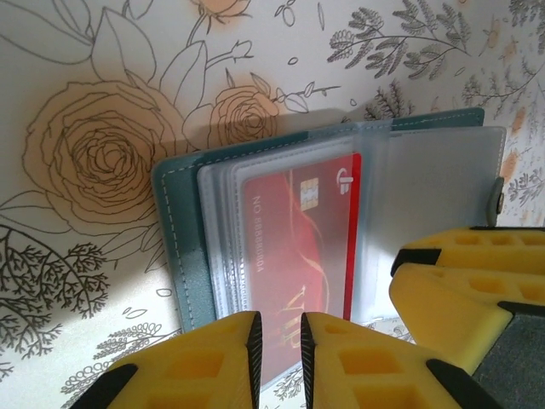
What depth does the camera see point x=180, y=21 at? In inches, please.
3.5
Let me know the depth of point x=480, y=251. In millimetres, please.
126
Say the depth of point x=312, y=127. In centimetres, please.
12.7
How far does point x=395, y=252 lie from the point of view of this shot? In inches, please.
6.1
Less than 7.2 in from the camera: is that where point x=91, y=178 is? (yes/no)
yes
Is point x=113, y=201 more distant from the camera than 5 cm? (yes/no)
yes
